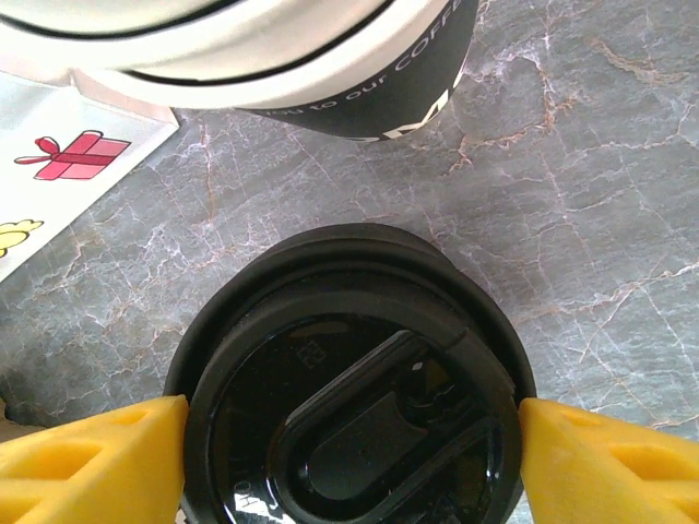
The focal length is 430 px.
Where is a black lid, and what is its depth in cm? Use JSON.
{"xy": [353, 377], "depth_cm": 8.5}
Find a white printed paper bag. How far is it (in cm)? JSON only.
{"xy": [73, 135], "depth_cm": 15.4}
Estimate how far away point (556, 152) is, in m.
0.148
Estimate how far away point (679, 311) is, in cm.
14.2
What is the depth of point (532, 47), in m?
0.147
